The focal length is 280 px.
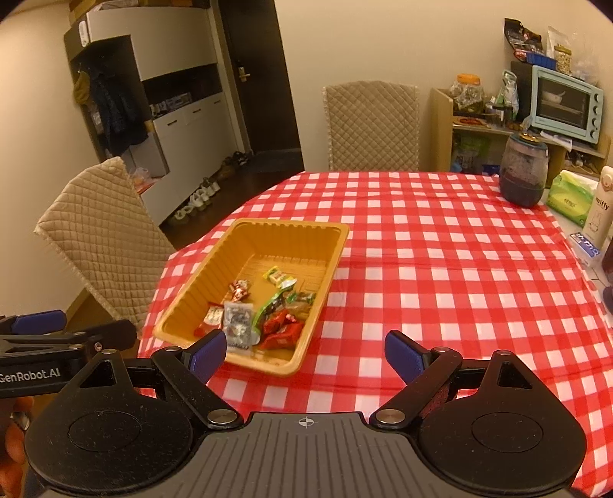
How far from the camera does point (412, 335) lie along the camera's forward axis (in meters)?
0.358

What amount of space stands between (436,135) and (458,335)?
1.176 m

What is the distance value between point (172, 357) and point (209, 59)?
3318 mm

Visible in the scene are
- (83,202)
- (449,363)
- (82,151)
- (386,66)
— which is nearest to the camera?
(449,363)

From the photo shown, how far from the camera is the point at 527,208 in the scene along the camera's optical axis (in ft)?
1.730

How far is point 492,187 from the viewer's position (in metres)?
0.613

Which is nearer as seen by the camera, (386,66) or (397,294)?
(397,294)

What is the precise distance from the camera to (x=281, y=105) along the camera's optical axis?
2.844 metres

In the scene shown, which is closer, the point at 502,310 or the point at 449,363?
the point at 449,363

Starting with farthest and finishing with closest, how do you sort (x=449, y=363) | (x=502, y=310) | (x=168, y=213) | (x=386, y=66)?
1. (x=168, y=213)
2. (x=386, y=66)
3. (x=502, y=310)
4. (x=449, y=363)

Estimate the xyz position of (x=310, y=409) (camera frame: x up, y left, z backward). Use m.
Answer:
(-0.169, -0.006, -0.303)

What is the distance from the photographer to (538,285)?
365mm

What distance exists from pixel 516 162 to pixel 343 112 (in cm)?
85.2

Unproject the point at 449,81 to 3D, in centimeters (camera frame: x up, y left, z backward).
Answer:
(91.4, -71.6, -107.7)

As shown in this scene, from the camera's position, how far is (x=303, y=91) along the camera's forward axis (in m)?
1.328

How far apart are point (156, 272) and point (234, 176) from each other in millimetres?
2116

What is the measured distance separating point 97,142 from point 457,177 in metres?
2.379

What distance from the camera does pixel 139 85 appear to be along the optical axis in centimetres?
162.0

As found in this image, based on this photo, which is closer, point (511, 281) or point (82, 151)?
point (511, 281)

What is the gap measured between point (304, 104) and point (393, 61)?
20.99 inches

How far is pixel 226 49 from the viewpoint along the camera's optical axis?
2.440 m

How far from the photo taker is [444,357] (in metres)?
0.084

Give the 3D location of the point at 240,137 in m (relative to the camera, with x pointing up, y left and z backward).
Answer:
(1.503, 0.770, -3.095)
